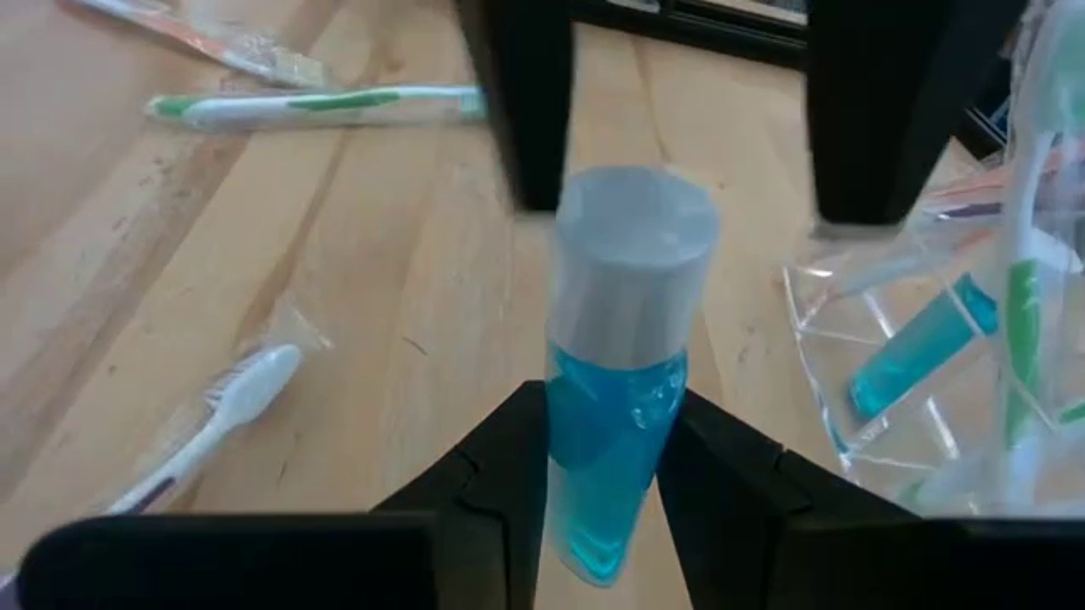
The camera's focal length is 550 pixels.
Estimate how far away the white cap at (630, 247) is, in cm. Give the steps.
Real size ≈ 2.6 cm
Edges: (596, 363), (654, 170)
Apparent size = √((654 − 596)² + (363 − 170)²) = 202 px
Depth = focal length × real size ÷ apparent size = 550 × 2.6 ÷ 202 = 7.1 cm
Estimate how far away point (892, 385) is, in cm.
22.4
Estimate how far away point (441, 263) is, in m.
0.25
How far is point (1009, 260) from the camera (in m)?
0.17
